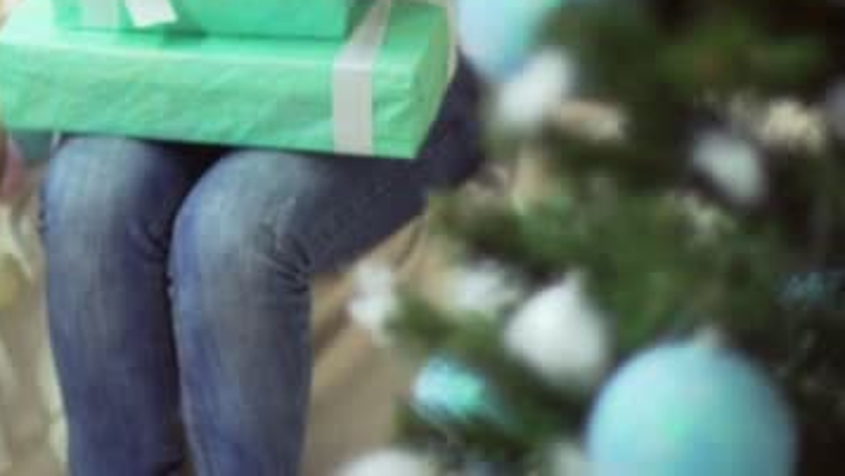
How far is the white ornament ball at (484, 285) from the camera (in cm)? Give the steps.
Edge pixels: (446, 290), (524, 290)
True size ≈ 5.1 cm
Size in the image = 524 − 446 = 78 px
Focal length ≈ 4060 px
Depth = focal length × true size / size in the image = 4060 × 5.1 / 78 = 265.5 cm
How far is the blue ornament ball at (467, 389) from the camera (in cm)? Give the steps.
Edge pixels: (411, 404), (508, 411)
True size ≈ 6.4 cm
Size in the image = √((508 − 411)² + (411 − 404)²) = 97 px
Depth = focal length × true size / size in the image = 4060 × 6.4 / 97 = 267.9 cm
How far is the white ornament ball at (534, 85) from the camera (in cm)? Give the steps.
Edge pixels: (496, 127), (570, 58)
True size ≈ 6.3 cm
Size in the image = √((570 − 496)² + (127 − 58)²) = 101 px
Depth = focal length × true size / size in the image = 4060 × 6.3 / 101 = 253.2 cm
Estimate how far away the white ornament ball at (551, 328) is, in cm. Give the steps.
Edge pixels: (531, 296), (592, 390)
True size ≈ 7.0 cm
Size in the image = √((592 − 531)² + (390 − 296)²) = 112 px
Depth = focal length × true size / size in the image = 4060 × 7.0 / 112 = 253.8 cm
